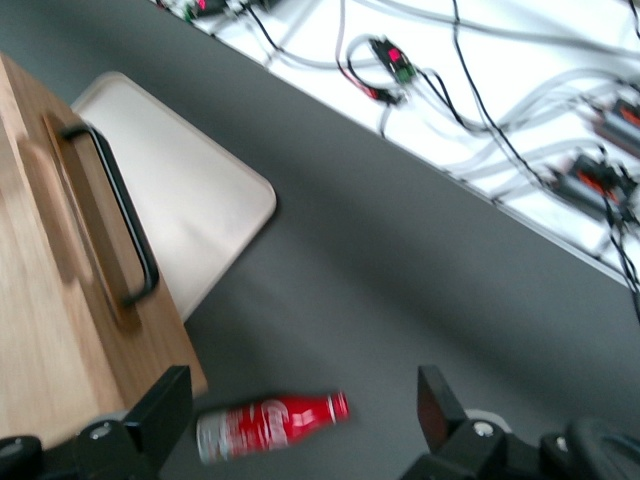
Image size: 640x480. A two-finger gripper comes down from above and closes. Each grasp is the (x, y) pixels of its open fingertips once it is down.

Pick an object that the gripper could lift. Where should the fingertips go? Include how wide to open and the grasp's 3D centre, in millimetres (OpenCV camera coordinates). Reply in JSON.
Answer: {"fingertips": [[270, 391], [281, 448]], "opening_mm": 70, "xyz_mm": [-63, 231, 494]}

